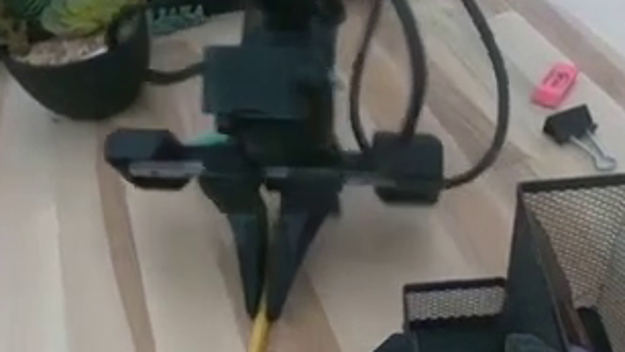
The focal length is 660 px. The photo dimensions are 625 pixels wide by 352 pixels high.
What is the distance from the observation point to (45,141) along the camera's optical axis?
50.7 cm

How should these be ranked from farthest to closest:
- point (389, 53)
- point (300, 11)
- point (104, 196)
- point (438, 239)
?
point (389, 53) > point (104, 196) > point (438, 239) > point (300, 11)

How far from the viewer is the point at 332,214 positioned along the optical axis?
42.0cm

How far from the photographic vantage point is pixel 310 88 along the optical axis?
0.337m

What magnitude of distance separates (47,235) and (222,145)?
13.5 cm

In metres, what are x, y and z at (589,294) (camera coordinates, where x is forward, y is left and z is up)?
(0.329, -0.146, -0.062)

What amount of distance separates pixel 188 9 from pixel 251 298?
0.335 meters

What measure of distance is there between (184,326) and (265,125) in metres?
0.118

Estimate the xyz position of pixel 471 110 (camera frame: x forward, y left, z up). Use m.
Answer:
(0.487, -0.118, 0.048)

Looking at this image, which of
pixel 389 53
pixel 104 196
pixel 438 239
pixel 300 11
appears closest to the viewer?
pixel 300 11

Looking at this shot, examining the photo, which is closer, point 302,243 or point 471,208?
point 302,243

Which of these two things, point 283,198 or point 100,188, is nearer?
point 283,198

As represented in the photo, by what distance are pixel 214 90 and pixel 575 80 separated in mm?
303

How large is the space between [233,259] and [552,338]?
21.4 centimetres

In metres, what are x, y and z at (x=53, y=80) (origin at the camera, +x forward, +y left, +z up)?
(0.483, 0.173, 0.063)

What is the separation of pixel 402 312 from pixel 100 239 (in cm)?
19.4

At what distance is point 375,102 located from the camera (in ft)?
1.658

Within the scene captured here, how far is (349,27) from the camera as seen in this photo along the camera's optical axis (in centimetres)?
59.8

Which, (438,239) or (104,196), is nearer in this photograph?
(438,239)

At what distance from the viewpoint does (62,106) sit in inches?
19.84

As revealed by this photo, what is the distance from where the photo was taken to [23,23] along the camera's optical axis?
19.09 inches

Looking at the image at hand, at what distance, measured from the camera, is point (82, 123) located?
0.521 metres

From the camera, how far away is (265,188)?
39.1cm
